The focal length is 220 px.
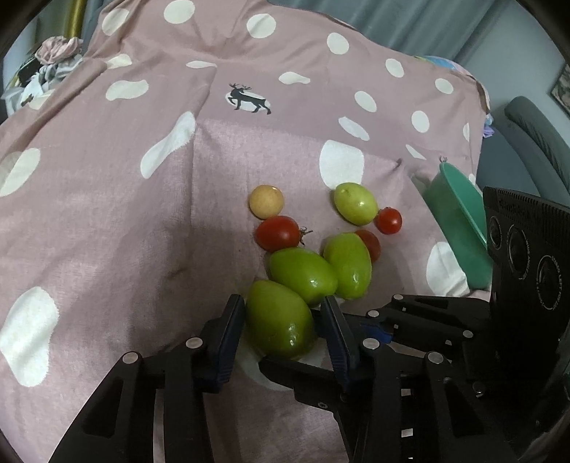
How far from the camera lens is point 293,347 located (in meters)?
0.100

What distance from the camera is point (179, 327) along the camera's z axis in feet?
0.289

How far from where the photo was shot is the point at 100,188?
5.26 inches

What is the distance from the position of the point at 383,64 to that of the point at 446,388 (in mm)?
713

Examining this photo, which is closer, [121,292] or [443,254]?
[121,292]

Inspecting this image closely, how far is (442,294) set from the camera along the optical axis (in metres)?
0.191

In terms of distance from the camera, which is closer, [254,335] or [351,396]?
[351,396]

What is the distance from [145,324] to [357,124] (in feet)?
1.480

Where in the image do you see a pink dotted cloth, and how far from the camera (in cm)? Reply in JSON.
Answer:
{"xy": [103, 220], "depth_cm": 12.3}

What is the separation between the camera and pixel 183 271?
105mm

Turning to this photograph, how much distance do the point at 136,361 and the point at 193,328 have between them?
0.040m

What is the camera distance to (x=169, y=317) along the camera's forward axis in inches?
3.43

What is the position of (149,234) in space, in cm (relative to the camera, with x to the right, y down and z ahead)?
(-7.5, 0.1, 10.7)

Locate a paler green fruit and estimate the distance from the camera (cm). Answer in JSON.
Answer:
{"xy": [354, 209], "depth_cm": 19.8}

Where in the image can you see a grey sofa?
(540, 139)

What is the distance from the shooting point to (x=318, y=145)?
22.7cm

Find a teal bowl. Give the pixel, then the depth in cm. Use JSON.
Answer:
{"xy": [456, 220], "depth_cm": 20.7}

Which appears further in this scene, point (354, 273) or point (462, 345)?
point (354, 273)

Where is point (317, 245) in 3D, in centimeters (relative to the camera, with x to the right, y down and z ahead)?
(2.6, 1.1, 18.3)

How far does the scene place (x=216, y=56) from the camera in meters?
0.361

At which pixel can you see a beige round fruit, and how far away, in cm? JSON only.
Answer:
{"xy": [266, 201], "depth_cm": 16.4}

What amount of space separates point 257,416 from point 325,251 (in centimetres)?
11.9
